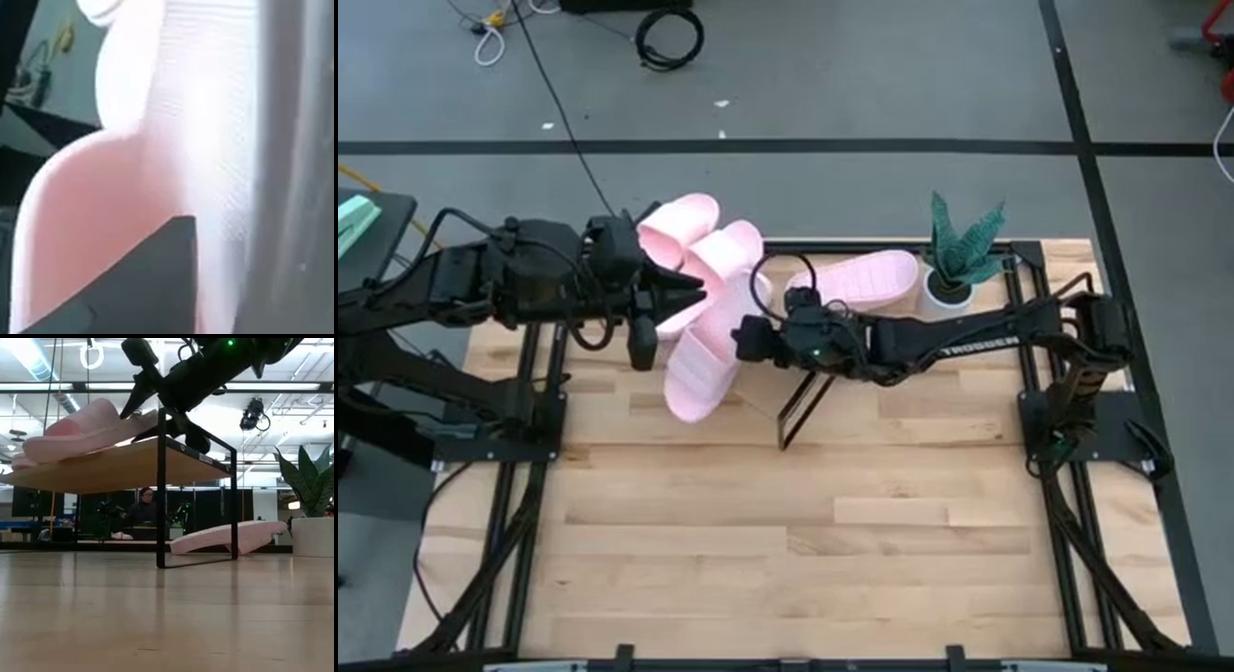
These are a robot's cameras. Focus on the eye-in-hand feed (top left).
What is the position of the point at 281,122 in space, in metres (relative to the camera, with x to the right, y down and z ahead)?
(0.014, -0.005, 0.071)

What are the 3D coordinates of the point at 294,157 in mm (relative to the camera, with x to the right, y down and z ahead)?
(15, -1, 73)

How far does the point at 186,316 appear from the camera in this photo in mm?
93

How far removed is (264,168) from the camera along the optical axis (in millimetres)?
75

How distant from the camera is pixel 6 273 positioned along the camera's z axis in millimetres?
438

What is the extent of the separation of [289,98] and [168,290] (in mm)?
29

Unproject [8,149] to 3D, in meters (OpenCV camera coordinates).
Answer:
(-0.194, -0.023, 0.799)

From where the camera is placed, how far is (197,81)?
0.144 metres

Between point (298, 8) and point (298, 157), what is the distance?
18 millimetres

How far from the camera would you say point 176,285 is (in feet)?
0.277

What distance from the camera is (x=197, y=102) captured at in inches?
5.68

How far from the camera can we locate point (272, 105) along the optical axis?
71 millimetres

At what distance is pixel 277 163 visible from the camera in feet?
0.242

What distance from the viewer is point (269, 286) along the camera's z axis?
0.084 metres

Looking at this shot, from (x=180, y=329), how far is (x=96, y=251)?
8.6 cm
